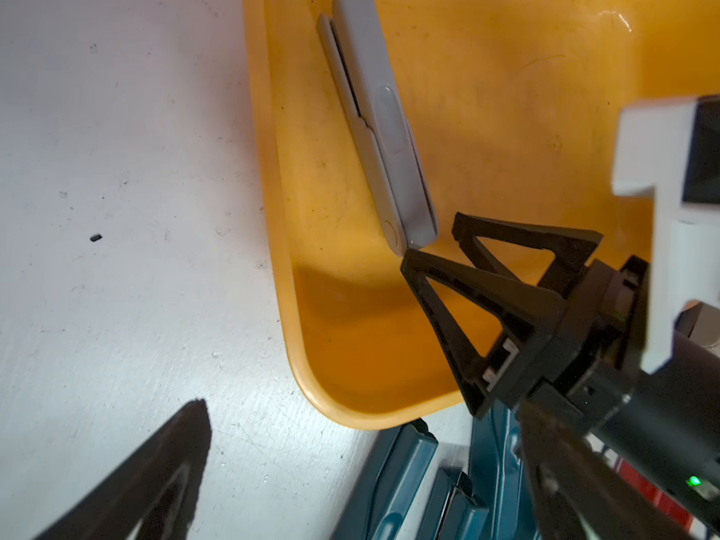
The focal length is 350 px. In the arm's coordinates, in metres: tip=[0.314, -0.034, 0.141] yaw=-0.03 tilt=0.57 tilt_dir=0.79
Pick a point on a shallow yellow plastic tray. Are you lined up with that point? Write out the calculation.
Shallow yellow plastic tray: at (544, 22)
Where the gripper would land: (304, 343)
Offset right in the picture ≈ 0.211 m
Offset up in the picture ≈ 0.187 m
Picture right, in the arm's axes = (cos(yaw), sin(yaw)) = (cos(-0.03), sin(-0.03)) = (1.000, -0.030)
Picture up, in the arm's axes = (-sin(yaw), cos(yaw)) = (0.030, 1.000)
Move = offset right × picture right + offset up × picture up = 0.211 × (1.000, -0.030) + 0.187 × (0.030, 1.000) = (0.217, 0.181) m
New position = tip + move = (0.314, -0.034) + (0.217, 0.181) = (0.531, 0.147) m
Distance to move = √(0.217² + 0.181²) = 0.283 m
Lined up (within 0.02 m)? 0.283 ≥ 0.02, so no
